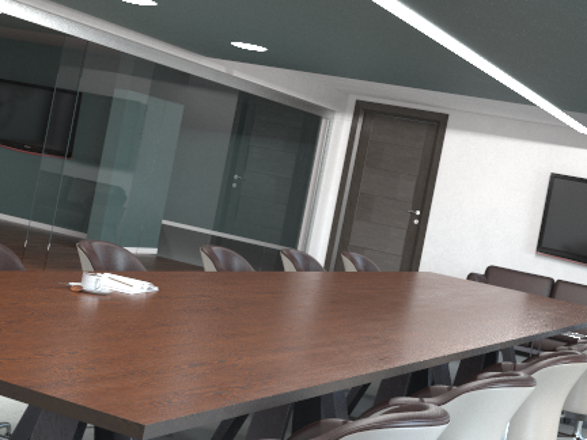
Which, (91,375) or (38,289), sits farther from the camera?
(38,289)

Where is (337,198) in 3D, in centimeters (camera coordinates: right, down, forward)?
(47, -23, 1308)

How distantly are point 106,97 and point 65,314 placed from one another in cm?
558

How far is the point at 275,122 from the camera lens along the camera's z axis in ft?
38.2

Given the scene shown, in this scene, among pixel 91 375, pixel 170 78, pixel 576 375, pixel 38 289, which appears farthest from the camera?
pixel 170 78

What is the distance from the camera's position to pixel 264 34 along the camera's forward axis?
7402 millimetres

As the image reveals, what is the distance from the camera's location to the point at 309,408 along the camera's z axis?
5061 mm

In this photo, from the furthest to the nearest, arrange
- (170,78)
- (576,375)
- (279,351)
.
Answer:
(170,78) > (576,375) > (279,351)

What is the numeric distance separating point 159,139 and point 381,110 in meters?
3.90

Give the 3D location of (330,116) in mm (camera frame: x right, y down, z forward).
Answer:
(395, -1112, 12899)

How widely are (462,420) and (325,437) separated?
101 centimetres

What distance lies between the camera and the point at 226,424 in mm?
4931

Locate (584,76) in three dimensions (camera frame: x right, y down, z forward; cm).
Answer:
(157, -78, 660)

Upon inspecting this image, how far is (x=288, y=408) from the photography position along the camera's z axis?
4682 mm

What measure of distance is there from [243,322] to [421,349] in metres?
0.66

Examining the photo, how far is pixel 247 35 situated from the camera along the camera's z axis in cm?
765

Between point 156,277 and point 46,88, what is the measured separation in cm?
1008

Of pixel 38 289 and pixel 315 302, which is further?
pixel 315 302

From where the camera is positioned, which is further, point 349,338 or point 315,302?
point 315,302

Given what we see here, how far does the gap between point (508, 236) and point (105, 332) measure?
954 centimetres

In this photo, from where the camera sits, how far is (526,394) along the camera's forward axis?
3561 mm

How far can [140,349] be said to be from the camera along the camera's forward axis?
3.05m

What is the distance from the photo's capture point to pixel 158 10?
7130 mm
